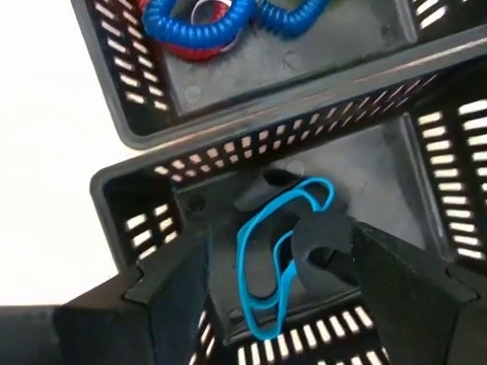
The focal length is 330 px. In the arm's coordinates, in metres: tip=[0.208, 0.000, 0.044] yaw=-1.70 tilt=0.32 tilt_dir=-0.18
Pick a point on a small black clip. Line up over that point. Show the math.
Small black clip: pixel (322, 243)
Spot straight below the gripper: (274, 215)
Error right in the picture: about 0.019 m
Error up in the picture: about -0.010 m
Picture right, in the arm's axes = (cos(yaw), sin(yaw)) = (cos(-1.70), sin(-1.70)) = (-0.129, -0.992)
Picture up, in the arm's axes = (-sin(yaw), cos(yaw)) = (0.992, -0.129)
Move = error right * picture right + error up * picture up = 0.019 * (-0.129, -0.992) + (-0.010) * (0.992, -0.129) = (-0.012, -0.018) m
Target = tip + move = (0.208, 0.000) + (-0.012, -0.018) = (0.196, -0.018) m
Length of the move = sqrt((-0.012)^2 + (-0.018)^2) = 0.022 m
Lined up already (within 0.02 m)? 0.022 >= 0.02, so no
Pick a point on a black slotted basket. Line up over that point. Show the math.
Black slotted basket: pixel (439, 152)
Spot straight below the gripper: (274, 215)
Error right in the picture: about 0.079 m
Error up in the picture: about 0.030 m
Picture right, in the arm's axes = (cos(yaw), sin(yaw)) = (cos(-1.70), sin(-1.70)) = (-0.129, -0.992)
Picture up, in the arm's axes = (-sin(yaw), cos(yaw)) = (0.992, -0.129)
Move = error right * picture right + error up * picture up = 0.079 * (-0.129, -0.992) + 0.030 * (0.992, -0.129) = (0.020, -0.082) m
Target = tip + move = (0.208, 0.000) + (0.020, -0.082) = (0.228, -0.082) m
Length of the move = sqrt(0.020^2 + (-0.082)^2) = 0.084 m
Lined up already (within 0.02 m)? 0.084 >= 0.02, so no
